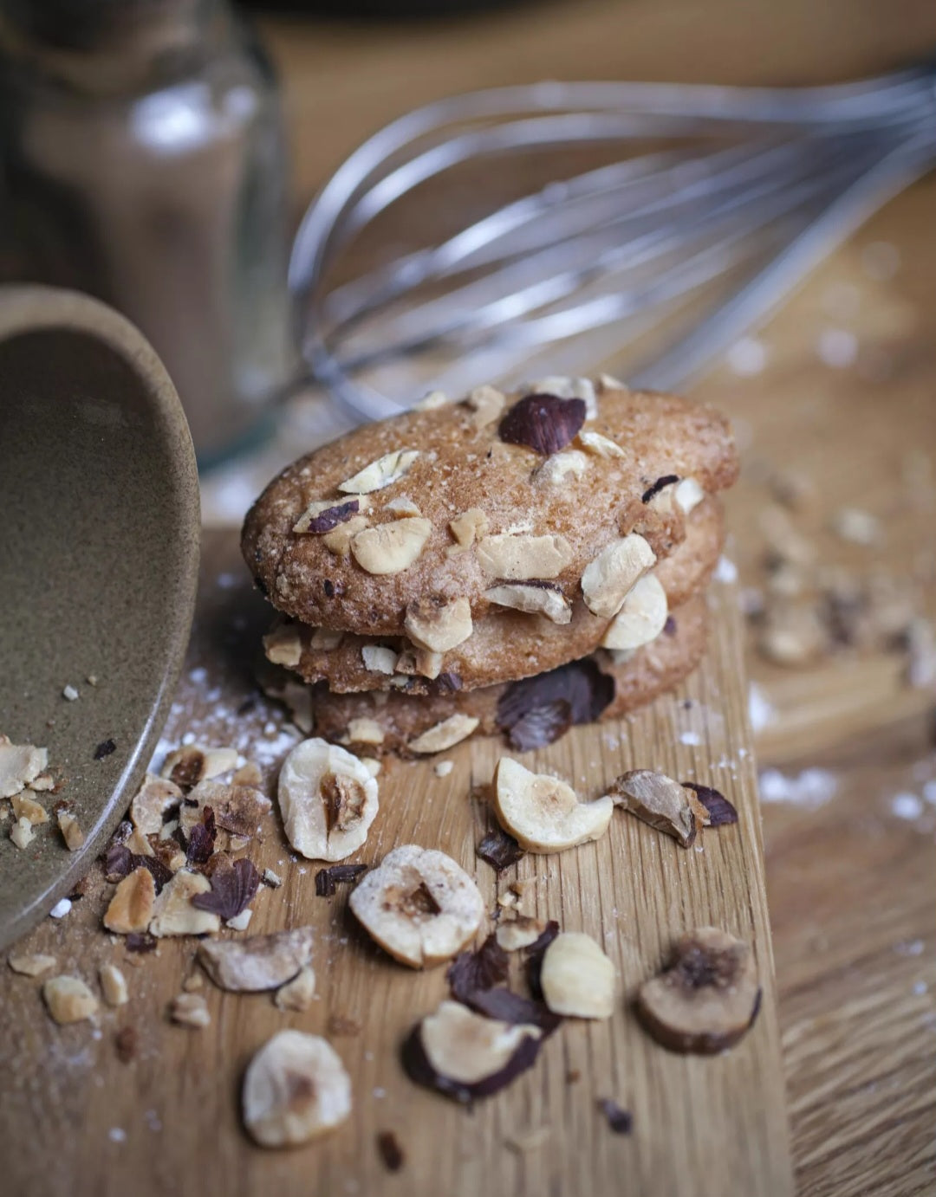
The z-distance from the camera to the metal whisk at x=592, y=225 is 35 centimetres.
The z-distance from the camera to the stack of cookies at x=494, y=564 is 22 centimetres.
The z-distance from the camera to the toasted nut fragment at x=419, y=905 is 21 centimetres.
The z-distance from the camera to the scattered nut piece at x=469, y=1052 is 20 centimetres.
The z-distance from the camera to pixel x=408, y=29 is 45 centimetres.
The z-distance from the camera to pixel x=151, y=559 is 22 centimetres.
